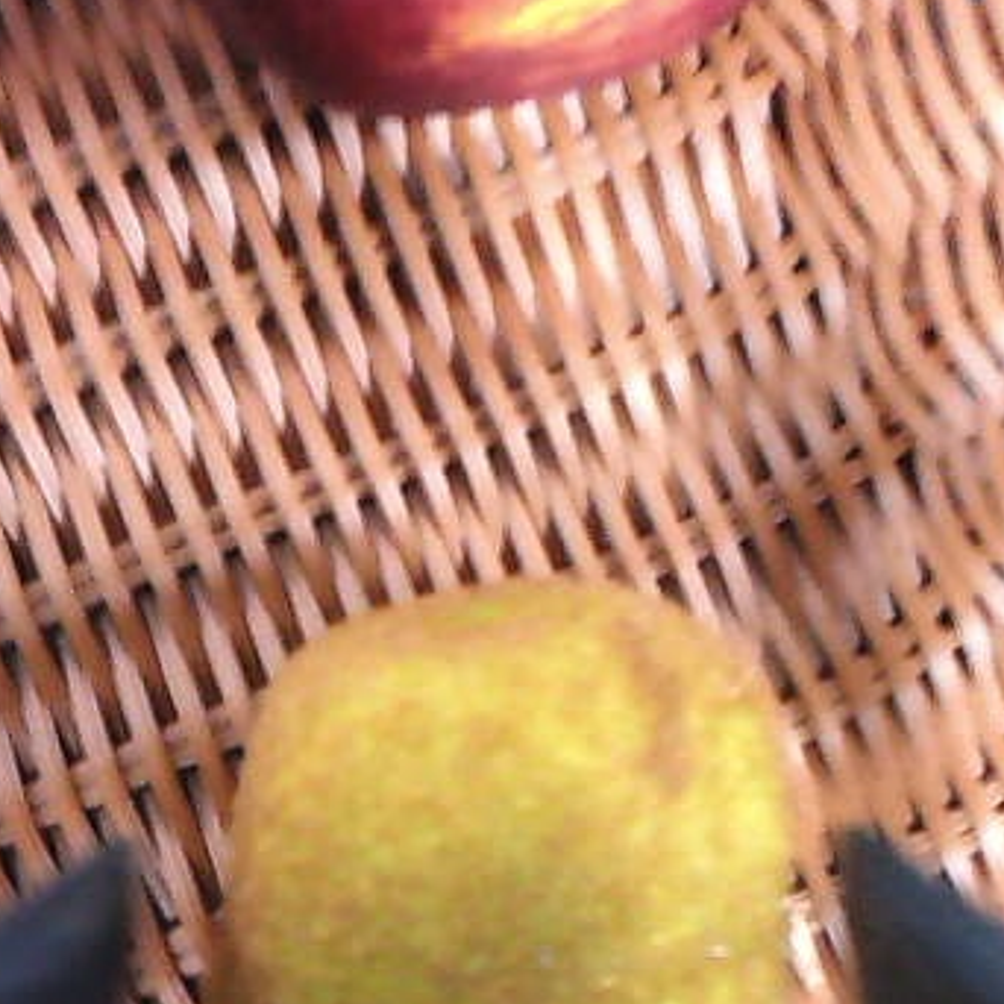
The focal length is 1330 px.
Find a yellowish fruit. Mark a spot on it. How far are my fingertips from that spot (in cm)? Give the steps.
Where the fingertips would meet: at (502, 868), depth ~ 12.3 cm
Yellowish fruit: at (500, 914), depth ~ 10.1 cm
Forward = object depth - fingertip depth = 10.1 - 12.3 = -2.2 cm
Right of the fingertips ~ 0.0 cm
Down from the fingertips ~ -0.2 cm
Total distance = sqrt(forward**2 + right**2 + down**2) = sqrt((-2.2)**2 + 0.0**2 + (-0.2)**2) = 2.2 cm
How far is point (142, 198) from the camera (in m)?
0.151
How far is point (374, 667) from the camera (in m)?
0.108
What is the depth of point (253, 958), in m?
0.106
